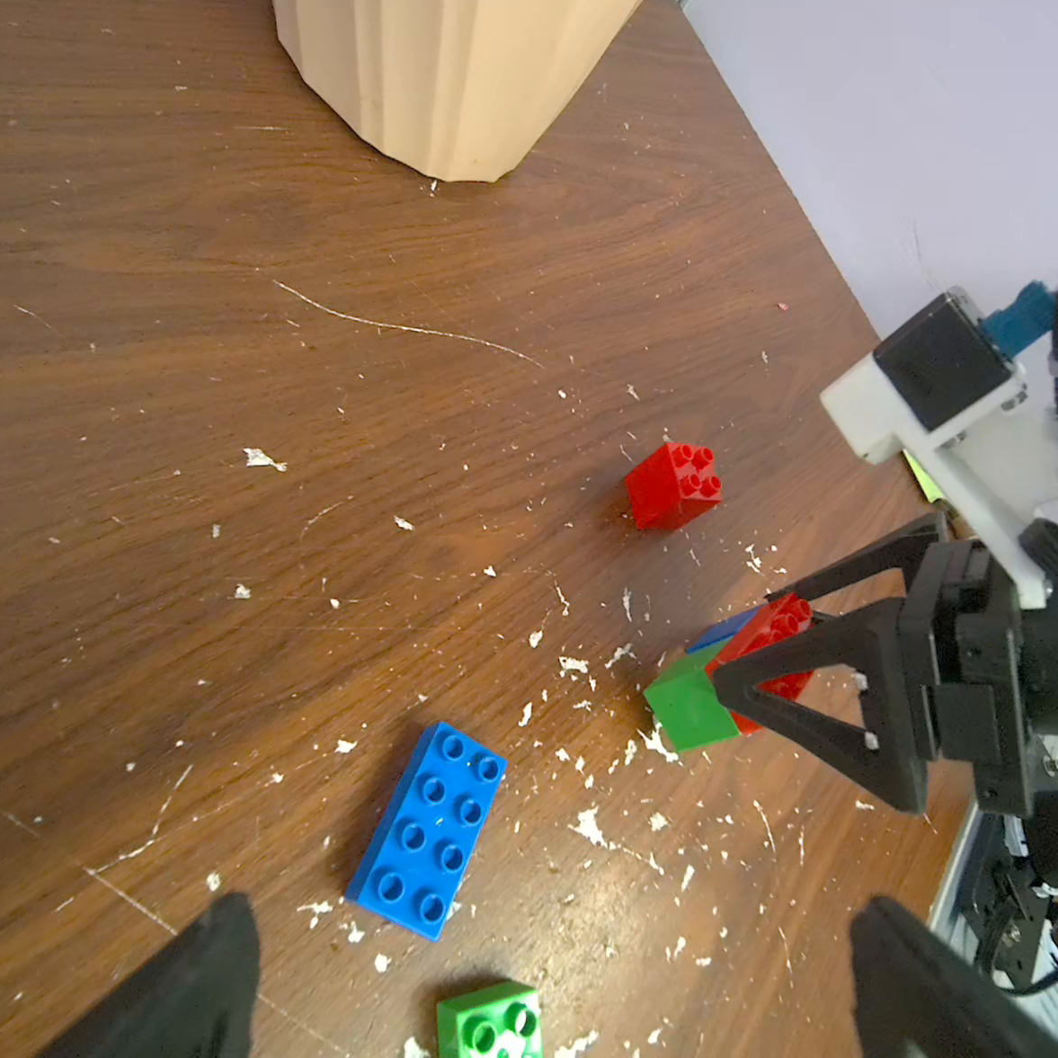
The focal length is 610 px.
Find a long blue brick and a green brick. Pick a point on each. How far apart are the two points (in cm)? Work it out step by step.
Long blue brick: pixel (413, 868), depth ~ 20.8 cm
Green brick: pixel (490, 1022), depth ~ 20.3 cm
Difference across the image ~ 5.3 cm
Depth difference = 20.8 - 20.3 = 0.5 cm
Distance = sqrt(difference across the image**2 + depth difference**2) = sqrt(5.3**2 + 0.5**2) = 5.3 cm
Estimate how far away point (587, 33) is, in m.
0.292
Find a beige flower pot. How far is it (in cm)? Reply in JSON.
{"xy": [448, 66], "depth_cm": 28.4}
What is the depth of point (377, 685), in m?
0.240
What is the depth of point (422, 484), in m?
0.281
